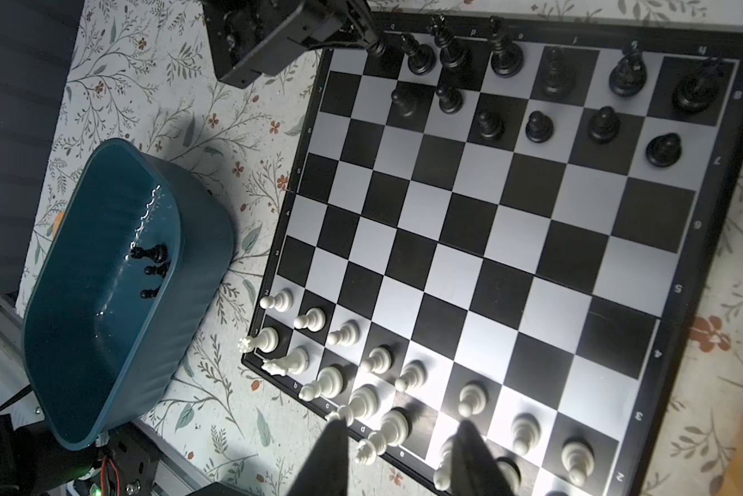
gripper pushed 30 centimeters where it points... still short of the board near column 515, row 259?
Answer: No.
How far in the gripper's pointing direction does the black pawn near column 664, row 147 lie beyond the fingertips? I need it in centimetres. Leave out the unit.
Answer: 11.8
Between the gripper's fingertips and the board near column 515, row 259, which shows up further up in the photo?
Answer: The board near column 515, row 259.
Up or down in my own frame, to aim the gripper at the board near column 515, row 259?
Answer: down
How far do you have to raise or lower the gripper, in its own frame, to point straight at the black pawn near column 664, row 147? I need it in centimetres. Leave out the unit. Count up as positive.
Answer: 3.7
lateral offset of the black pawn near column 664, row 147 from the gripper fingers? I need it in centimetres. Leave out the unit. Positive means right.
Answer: 13.1
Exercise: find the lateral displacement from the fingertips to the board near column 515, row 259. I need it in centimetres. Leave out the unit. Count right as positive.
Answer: 7.1
